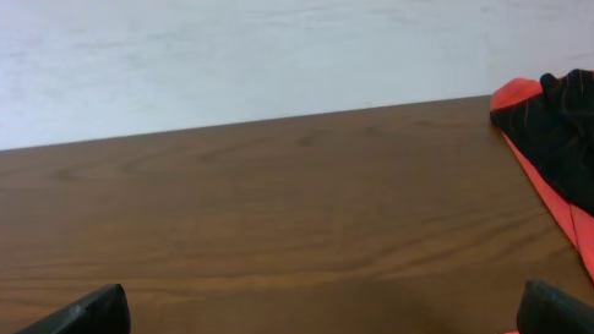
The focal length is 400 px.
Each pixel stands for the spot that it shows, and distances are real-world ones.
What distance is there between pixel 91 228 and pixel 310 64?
1.122ft

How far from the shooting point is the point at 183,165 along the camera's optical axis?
1.716 feet

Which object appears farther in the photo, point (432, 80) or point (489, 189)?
point (432, 80)

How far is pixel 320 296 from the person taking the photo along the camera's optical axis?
12.25 inches

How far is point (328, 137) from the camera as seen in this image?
1.766ft

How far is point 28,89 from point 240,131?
0.308 metres

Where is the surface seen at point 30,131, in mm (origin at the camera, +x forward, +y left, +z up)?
(623, 404, 54)

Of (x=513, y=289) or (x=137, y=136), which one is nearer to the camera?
(x=513, y=289)

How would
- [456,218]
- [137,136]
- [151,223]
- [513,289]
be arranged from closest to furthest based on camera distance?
[513,289], [456,218], [151,223], [137,136]

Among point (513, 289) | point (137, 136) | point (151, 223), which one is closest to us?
point (513, 289)

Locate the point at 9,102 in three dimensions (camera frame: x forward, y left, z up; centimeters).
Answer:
(59.9, 41.8, 9.5)

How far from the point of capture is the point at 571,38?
0.537m

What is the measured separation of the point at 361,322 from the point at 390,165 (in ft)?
0.712

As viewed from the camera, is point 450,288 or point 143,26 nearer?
point 450,288

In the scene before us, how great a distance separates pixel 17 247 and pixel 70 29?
0.294m

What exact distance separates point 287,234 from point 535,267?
0.702 ft

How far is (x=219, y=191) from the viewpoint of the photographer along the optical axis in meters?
0.460

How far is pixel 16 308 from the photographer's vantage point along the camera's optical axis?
0.344 metres

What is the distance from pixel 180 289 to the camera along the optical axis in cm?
33.9

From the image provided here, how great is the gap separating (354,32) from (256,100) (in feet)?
0.559

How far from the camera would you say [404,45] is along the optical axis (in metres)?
0.546

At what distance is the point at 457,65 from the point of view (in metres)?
0.559

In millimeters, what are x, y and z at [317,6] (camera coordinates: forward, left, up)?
(523, -28, 211)
